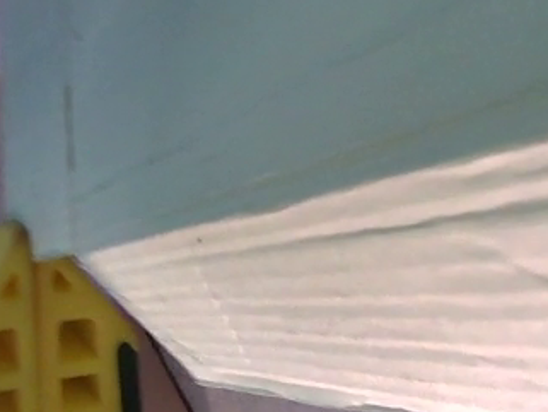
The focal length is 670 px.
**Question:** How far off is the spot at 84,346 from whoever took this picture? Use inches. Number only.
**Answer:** 6.4

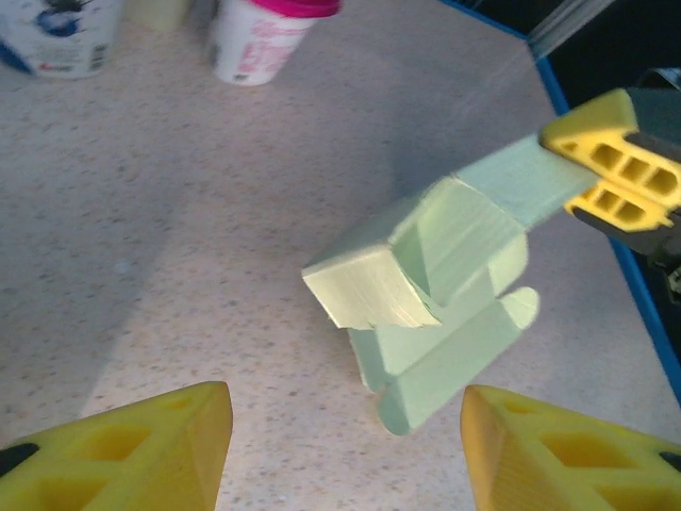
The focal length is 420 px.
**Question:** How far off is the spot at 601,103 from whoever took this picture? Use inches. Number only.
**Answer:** 7.3

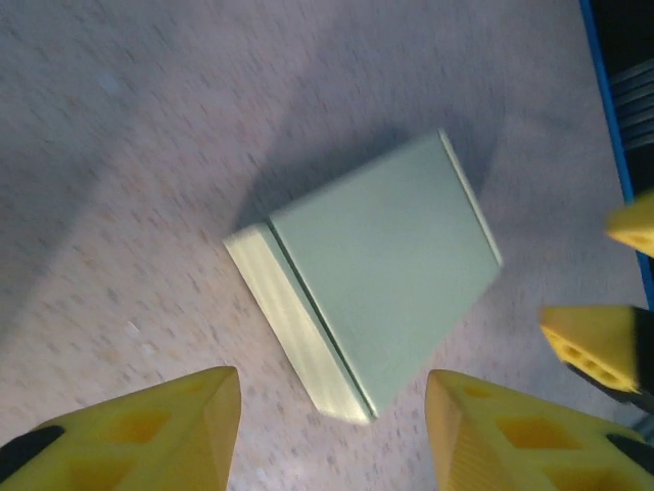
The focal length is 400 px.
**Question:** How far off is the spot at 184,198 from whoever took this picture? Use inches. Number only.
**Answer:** 7.5

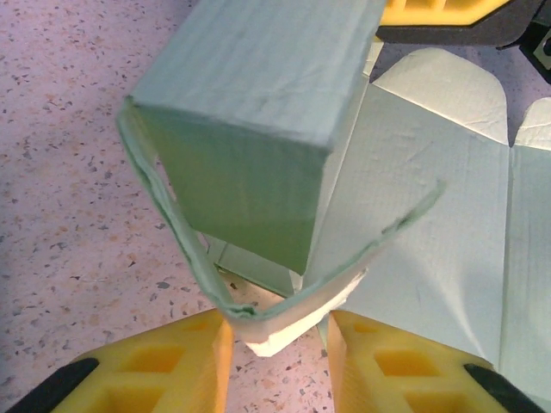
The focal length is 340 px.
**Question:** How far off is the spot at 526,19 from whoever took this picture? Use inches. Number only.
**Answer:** 3.4

